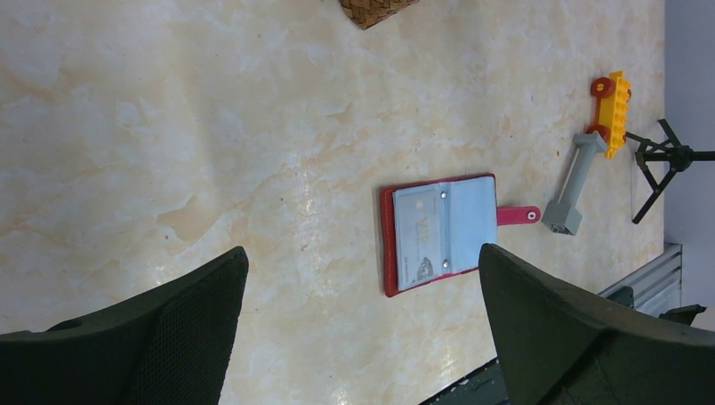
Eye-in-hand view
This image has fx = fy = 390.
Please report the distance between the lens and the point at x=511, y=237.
18.1in
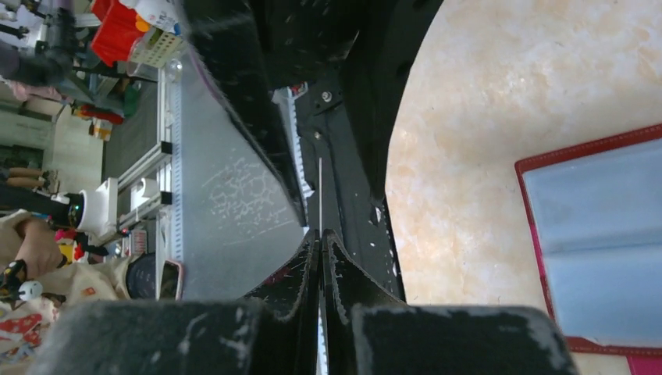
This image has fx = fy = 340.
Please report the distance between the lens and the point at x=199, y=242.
25.2in
